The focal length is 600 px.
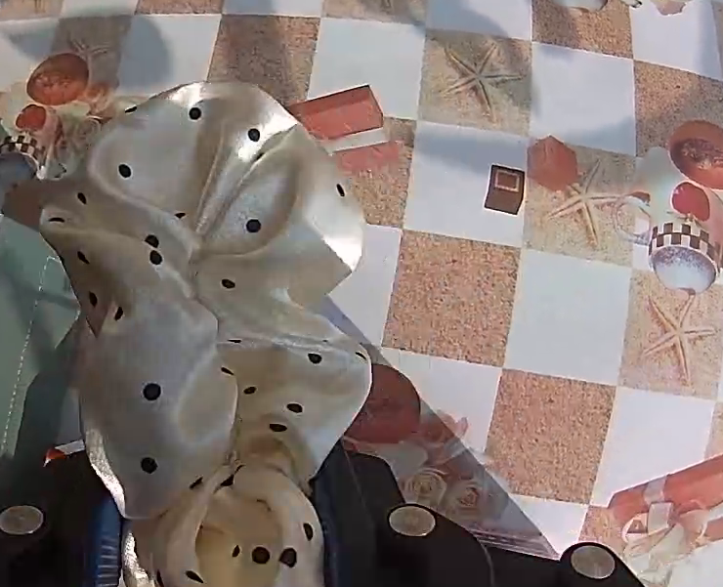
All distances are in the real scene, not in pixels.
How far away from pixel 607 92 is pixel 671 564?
0.882ft

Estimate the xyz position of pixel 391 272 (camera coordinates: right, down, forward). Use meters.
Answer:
(0.016, -0.011, 0.323)

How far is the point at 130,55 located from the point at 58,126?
6.9cm

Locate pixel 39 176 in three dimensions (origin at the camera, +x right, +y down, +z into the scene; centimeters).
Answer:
(-20.9, -7.7, 34.9)

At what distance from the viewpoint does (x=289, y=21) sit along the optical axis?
1.139 ft

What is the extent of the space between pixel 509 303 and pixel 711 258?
12.8cm

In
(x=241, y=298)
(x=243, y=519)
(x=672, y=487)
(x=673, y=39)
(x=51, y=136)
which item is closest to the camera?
(x=243, y=519)

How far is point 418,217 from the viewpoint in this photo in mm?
325

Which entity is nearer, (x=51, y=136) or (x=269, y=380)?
(x=269, y=380)

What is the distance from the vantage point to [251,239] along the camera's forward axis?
0.116 m

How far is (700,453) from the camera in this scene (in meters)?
0.294

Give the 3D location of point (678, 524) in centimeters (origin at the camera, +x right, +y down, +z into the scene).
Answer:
(18.6, 12.9, 29.0)

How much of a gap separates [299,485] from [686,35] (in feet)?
1.222

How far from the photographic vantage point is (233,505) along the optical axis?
86mm

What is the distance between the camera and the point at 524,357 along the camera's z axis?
311 mm

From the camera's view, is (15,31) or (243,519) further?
(15,31)

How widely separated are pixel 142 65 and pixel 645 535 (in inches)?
16.49

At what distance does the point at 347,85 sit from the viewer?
33.8 cm

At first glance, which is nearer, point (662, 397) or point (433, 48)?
point (662, 397)

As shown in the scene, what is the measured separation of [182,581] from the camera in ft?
0.267

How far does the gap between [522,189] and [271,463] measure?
0.264m

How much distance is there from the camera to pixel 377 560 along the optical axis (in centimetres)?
8.2

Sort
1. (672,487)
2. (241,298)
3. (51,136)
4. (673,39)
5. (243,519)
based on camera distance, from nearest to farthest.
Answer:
(243,519), (241,298), (672,487), (673,39), (51,136)
